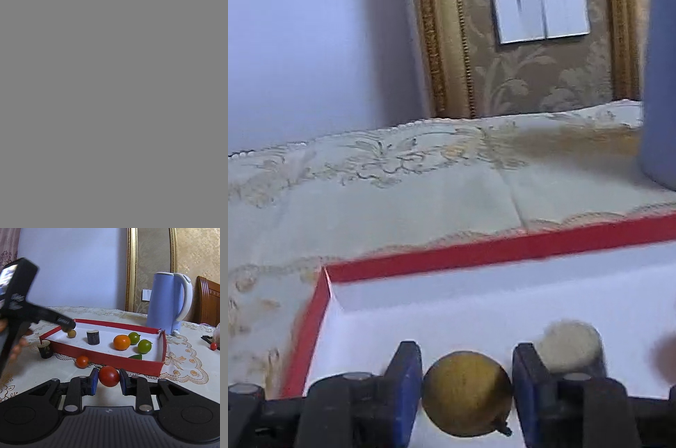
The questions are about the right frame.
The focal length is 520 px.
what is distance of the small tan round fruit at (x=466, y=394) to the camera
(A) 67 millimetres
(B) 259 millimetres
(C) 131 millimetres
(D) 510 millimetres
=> C
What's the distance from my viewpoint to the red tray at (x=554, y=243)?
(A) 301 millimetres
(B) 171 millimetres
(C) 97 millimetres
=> A
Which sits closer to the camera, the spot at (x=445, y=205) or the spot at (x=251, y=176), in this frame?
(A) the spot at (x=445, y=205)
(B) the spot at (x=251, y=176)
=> A
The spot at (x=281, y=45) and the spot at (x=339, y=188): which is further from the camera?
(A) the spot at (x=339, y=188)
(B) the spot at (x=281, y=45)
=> B
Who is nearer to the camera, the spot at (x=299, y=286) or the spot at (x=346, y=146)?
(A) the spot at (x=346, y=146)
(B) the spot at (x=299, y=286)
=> B
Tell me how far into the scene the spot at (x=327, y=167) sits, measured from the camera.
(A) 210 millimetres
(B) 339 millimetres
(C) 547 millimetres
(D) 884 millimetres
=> C
